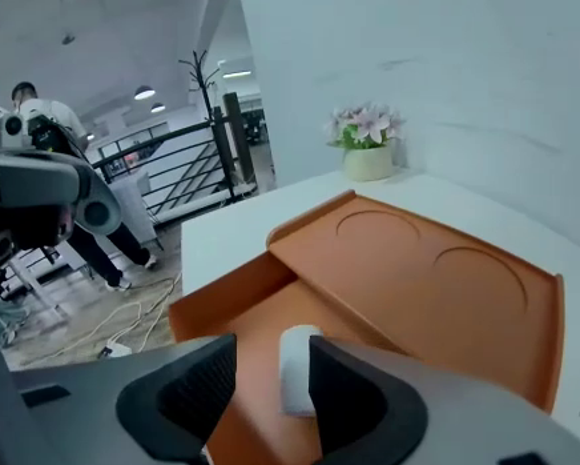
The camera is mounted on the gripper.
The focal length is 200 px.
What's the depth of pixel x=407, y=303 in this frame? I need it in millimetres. around 129 millimetres
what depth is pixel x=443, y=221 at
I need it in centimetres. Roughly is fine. around 31 centimetres
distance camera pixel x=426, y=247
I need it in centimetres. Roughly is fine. around 17 centimetres
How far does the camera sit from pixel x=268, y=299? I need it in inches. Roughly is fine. around 9 inches
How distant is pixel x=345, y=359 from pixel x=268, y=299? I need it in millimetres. around 156 millimetres
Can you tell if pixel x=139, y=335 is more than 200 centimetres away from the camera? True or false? false
